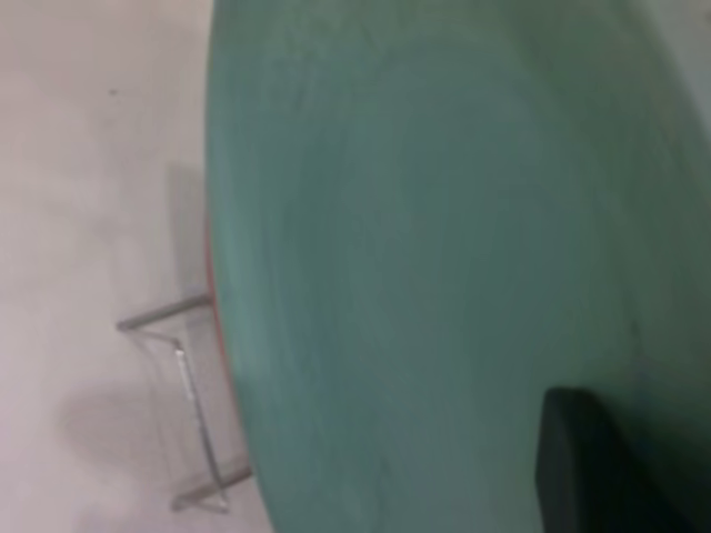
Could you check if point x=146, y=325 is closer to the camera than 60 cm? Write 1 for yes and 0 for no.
1
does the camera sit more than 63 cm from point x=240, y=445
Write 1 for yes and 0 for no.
0
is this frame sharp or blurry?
It's blurry, with soft detail across most of the frame.
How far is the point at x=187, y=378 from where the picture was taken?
33.2 cm
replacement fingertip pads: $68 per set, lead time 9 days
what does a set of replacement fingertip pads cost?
A set costs $68.
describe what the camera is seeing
A large green, curved-edged surface fills most of the view, with a bent metal wire piece beside it on a pale surface and a dark object at the lower right.
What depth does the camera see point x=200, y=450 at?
33.1 cm
